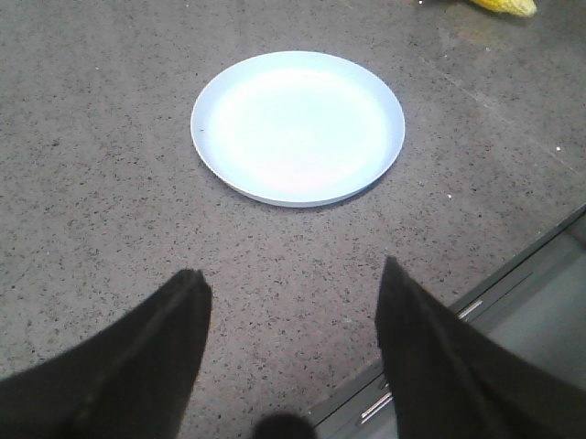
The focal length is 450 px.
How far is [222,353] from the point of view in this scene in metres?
0.288

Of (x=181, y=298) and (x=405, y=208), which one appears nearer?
(x=181, y=298)

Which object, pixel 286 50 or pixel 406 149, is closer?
pixel 406 149

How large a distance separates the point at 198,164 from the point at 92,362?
31.8 cm

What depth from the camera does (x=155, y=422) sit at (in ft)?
0.283

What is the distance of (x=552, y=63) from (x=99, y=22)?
49.0 centimetres

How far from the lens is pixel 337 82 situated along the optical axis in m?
0.435

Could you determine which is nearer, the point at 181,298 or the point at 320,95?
the point at 181,298

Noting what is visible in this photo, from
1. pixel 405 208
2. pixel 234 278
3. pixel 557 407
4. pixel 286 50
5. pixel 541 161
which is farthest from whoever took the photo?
pixel 286 50

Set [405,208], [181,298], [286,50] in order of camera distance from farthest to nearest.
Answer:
[286,50]
[405,208]
[181,298]

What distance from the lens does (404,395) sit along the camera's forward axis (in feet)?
0.327

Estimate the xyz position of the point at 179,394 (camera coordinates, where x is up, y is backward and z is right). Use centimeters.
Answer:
(-4.2, -9.8, -2.5)

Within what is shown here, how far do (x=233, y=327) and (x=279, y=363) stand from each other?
38mm

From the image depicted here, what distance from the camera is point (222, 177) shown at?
0.347 m

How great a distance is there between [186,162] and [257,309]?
14.8cm

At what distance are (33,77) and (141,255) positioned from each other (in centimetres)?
24.9

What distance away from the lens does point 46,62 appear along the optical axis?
0.462 metres

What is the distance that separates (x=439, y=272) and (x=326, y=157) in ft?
0.428

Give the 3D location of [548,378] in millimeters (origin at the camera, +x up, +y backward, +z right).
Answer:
(-28, -72, 41)

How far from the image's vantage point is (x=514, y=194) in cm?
36.7

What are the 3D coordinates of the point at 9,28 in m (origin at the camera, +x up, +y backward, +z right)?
(0.188, -0.498, -0.313)

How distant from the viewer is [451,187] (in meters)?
0.370

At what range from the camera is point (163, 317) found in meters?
0.091
